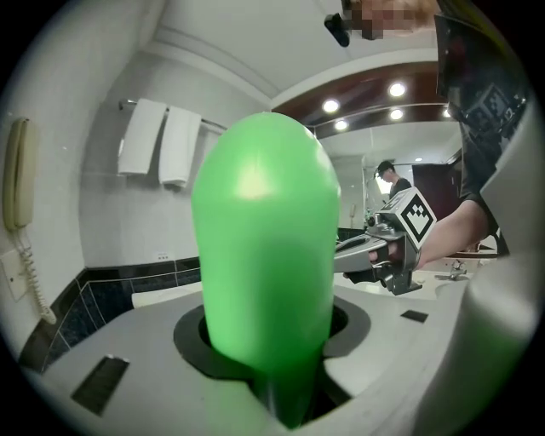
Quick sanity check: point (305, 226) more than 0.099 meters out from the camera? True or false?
false

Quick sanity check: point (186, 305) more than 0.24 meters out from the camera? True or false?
true

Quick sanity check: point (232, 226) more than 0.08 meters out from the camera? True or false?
false

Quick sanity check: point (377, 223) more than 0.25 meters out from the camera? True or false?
false

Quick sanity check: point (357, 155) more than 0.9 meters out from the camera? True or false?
true

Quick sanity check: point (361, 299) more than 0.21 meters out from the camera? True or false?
true

